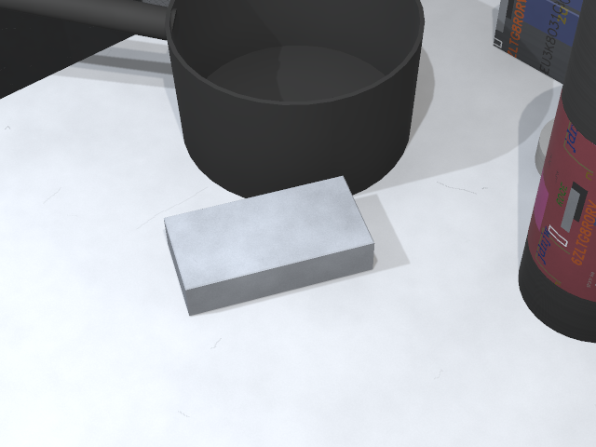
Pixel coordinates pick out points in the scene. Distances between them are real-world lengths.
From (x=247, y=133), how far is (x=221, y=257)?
81 mm

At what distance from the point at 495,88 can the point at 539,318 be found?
0.21 metres

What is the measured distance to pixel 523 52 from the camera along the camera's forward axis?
0.80 m

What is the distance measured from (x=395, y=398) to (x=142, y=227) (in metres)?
0.21

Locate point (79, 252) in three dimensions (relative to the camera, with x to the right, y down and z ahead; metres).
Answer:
(-0.142, 0.019, 0.692)

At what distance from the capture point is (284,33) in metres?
0.81

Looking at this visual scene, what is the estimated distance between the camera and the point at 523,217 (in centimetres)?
70.8

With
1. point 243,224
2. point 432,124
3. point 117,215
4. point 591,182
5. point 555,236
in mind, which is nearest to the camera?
point 591,182

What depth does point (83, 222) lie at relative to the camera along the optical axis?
0.71 metres

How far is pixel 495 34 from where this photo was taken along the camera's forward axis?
0.81m

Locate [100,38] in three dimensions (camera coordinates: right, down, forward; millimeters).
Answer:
(-299, -279, 1608)

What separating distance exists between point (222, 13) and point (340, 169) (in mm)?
162

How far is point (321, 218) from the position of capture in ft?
2.21

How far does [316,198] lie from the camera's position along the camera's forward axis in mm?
683

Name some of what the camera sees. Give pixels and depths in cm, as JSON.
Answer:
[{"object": "box", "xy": [268, 244], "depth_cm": 65.9}]

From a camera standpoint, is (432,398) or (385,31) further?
(385,31)

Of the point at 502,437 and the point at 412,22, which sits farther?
the point at 412,22

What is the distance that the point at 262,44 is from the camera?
812 mm
